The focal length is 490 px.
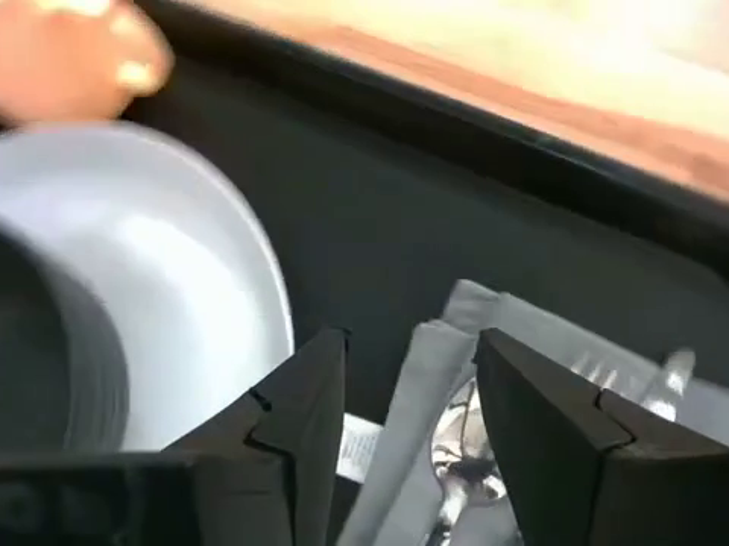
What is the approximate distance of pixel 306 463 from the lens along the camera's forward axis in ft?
0.218

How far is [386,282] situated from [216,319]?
0.267ft

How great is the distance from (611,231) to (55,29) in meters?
0.262

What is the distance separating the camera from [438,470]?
20.0 cm

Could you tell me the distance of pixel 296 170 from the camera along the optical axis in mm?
253

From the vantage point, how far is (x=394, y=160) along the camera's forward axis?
24.6cm

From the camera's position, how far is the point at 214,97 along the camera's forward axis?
0.892ft

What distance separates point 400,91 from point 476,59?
0.057 m

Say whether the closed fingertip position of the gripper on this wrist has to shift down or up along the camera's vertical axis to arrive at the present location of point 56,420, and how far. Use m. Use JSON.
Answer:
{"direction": "down", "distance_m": 0.049}

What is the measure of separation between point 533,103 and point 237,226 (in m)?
0.160

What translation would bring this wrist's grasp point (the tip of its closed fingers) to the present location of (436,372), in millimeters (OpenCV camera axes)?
(17, 23, 98)

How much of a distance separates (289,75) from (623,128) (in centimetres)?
17.1

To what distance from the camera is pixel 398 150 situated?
0.810 feet

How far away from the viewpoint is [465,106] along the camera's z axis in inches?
8.79

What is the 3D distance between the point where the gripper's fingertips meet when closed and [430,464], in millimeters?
109

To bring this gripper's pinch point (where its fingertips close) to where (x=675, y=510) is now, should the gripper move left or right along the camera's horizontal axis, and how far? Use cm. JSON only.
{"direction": "right", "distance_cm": 1.9}

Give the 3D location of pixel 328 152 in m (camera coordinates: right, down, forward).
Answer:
(-0.018, -0.061, 0.252)

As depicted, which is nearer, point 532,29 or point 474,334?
point 474,334

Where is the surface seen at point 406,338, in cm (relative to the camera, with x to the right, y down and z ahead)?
(1.9, 3.0, 22.3)

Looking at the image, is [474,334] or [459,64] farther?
[459,64]

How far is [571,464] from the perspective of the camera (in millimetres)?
68

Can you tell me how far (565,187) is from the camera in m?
0.222

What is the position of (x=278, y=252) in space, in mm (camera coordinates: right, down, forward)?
(-42, -10, 244)

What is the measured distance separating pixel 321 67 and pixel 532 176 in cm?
11.3
